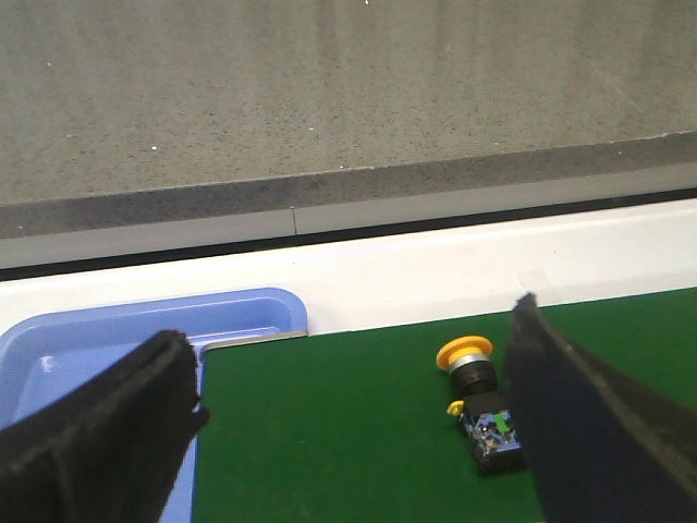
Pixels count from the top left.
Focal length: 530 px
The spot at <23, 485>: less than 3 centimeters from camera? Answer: No
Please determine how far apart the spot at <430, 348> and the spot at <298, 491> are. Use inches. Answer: Approximately 5.3 inches
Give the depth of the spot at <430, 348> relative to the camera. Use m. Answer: Approximately 0.388 meters
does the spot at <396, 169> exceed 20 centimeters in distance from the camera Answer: Yes
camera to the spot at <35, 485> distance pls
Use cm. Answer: Approximately 6.4 centimeters
